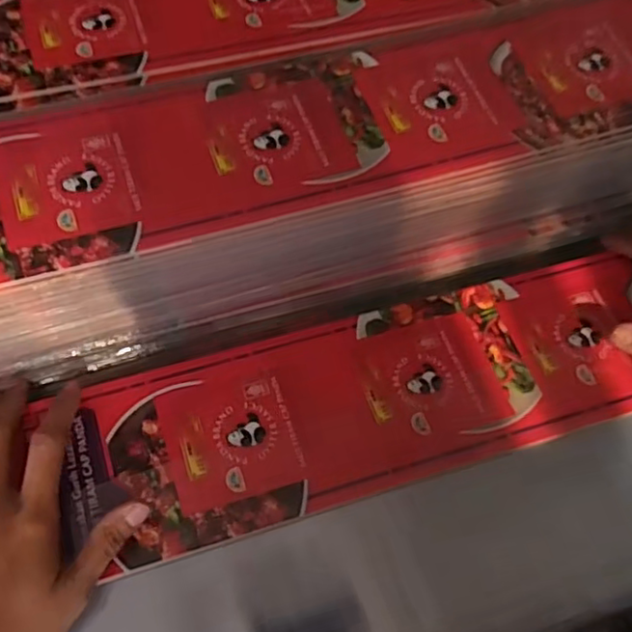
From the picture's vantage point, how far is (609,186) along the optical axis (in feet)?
1.456

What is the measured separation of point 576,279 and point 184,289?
24.7 cm

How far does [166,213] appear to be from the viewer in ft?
1.107

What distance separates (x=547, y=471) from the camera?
0.365 m

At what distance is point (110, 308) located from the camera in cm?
34.2

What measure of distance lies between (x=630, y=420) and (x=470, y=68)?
0.230 metres

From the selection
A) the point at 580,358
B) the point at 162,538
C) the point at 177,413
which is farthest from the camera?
the point at 580,358

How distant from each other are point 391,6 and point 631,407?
0.293 meters

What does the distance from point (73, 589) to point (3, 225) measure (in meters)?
0.184

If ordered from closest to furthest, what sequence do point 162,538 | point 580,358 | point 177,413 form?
point 162,538 < point 177,413 < point 580,358

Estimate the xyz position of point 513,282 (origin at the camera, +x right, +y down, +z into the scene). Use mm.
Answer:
(125, -20, 413)

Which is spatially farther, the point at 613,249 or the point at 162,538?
the point at 613,249

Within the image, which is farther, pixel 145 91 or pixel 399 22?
pixel 399 22

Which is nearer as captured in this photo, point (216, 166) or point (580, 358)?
point (216, 166)

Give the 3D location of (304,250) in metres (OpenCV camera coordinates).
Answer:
(-0.008, -0.038, 0.376)

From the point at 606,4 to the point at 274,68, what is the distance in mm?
224

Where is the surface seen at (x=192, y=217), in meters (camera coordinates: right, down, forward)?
(-0.067, -0.052, 0.340)

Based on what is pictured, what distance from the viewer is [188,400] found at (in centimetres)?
35.4

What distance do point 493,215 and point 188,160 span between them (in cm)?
19.3

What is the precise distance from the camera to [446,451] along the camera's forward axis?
0.352 meters

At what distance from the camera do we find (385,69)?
15.63 inches

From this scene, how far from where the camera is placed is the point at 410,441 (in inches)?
13.83

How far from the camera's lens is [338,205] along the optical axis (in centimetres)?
35.8
